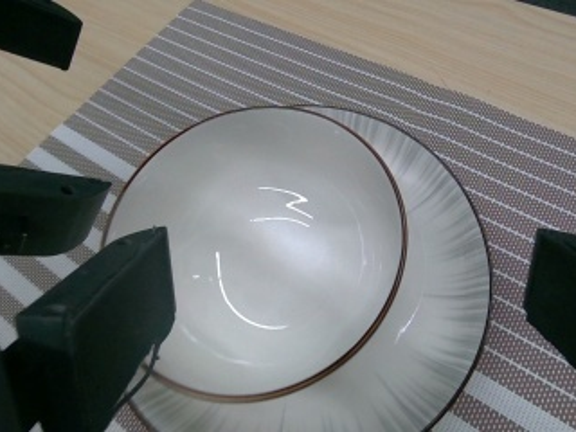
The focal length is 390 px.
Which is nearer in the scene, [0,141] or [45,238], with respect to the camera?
[45,238]

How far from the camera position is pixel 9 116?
305 millimetres

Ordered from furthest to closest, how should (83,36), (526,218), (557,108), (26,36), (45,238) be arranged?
(83,36) > (557,108) > (526,218) > (26,36) > (45,238)

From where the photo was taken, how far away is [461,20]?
28.1cm

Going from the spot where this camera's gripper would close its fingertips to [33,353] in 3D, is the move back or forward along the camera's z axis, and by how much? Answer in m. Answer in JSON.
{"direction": "back", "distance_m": 0.053}

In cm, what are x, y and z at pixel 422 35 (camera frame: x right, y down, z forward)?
(9.8, -13.3, 28.0)

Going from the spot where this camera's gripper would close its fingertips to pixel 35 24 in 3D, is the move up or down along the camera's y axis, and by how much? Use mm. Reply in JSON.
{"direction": "up", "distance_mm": 80}

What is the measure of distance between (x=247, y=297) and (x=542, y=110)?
21.4cm

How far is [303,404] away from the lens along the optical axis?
0.176 metres

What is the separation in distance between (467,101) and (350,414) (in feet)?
0.655

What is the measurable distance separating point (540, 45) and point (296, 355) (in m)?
0.262

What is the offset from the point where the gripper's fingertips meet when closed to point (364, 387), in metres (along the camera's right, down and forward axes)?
(0.019, 0.071, 0.062)

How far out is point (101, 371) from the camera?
2.60 inches

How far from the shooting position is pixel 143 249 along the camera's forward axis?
3.08 inches

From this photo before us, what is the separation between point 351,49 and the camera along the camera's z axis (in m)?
0.283

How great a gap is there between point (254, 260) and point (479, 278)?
0.112 metres

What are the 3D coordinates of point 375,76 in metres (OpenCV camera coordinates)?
(0.061, -0.097, 0.267)

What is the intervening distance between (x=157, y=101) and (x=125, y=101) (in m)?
0.025

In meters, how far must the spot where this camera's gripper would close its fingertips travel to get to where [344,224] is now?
0.098

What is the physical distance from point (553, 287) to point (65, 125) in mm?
313

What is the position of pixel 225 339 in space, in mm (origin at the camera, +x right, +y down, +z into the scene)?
(-31, 61, 197)

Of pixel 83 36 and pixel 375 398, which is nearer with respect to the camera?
pixel 375 398

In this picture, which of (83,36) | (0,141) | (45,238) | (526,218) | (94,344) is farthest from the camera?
(83,36)

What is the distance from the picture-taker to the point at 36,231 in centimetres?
9.9

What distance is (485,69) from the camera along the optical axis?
0.843 feet

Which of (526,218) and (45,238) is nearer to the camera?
(45,238)

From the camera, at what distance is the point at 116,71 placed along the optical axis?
310 mm
